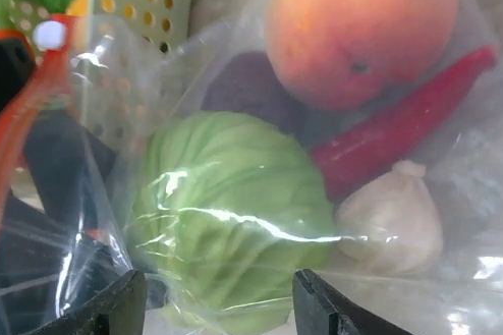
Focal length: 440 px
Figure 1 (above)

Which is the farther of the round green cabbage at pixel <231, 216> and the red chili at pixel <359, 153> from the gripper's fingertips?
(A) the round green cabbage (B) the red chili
B
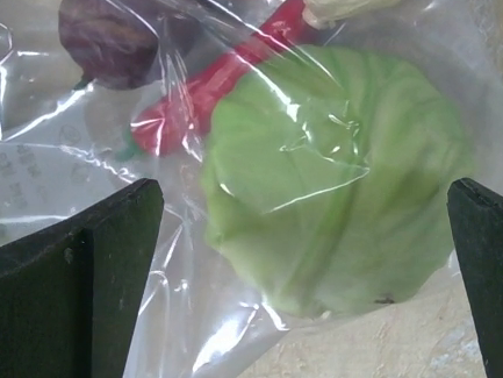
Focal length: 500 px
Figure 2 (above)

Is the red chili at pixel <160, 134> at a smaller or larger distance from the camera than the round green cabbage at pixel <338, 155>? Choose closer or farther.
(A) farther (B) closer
A
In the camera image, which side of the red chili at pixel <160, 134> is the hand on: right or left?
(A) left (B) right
B
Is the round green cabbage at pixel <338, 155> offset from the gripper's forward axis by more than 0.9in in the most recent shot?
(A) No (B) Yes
A
